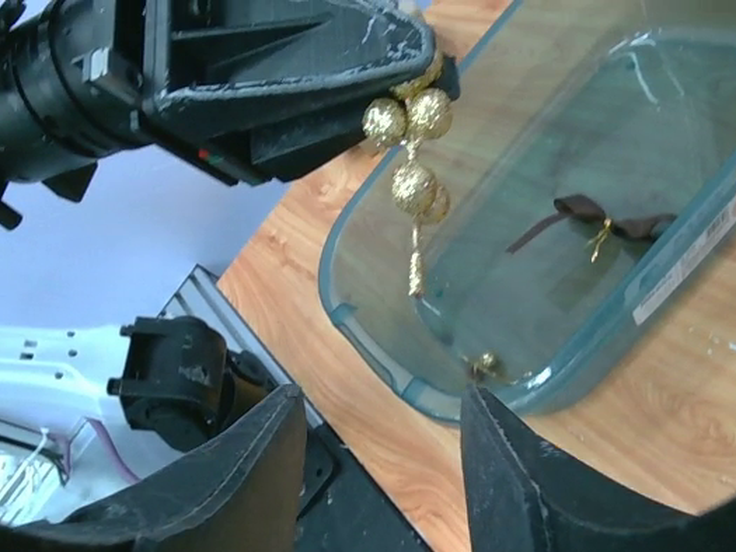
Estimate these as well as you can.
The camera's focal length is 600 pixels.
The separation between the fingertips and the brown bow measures 32.7 cm.
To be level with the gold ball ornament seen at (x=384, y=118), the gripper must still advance 7.9 cm.
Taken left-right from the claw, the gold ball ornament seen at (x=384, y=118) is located 0.7 cm to the right.
